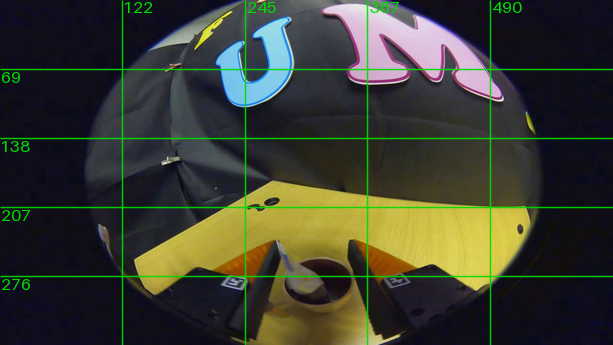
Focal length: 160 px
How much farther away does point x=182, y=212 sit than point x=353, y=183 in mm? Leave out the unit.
220
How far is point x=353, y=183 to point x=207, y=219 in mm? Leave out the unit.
462
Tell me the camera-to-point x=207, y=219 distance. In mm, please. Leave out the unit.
392
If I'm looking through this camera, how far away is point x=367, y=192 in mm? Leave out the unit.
412
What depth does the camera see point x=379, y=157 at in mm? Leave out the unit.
329
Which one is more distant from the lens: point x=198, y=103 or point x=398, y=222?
point x=198, y=103
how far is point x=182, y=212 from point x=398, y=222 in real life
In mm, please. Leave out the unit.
986
